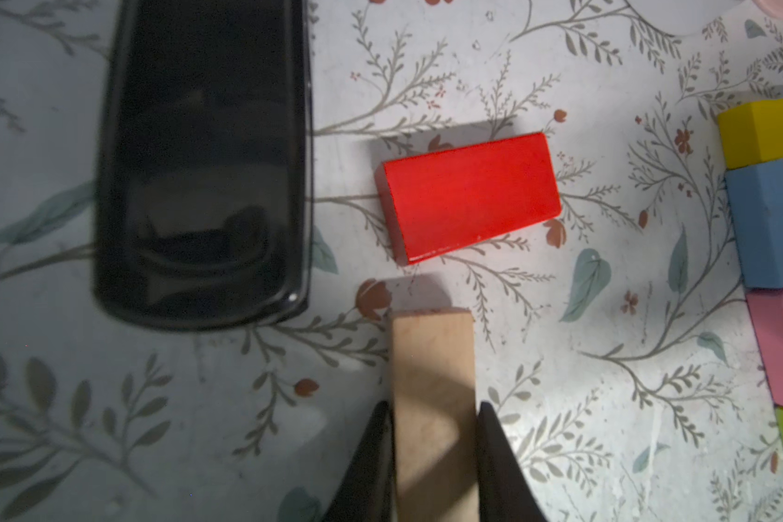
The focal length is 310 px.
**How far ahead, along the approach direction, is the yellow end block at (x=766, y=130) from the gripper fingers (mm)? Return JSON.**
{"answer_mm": 106}

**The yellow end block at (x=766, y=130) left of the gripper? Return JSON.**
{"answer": false}

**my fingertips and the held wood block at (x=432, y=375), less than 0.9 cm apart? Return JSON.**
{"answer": false}

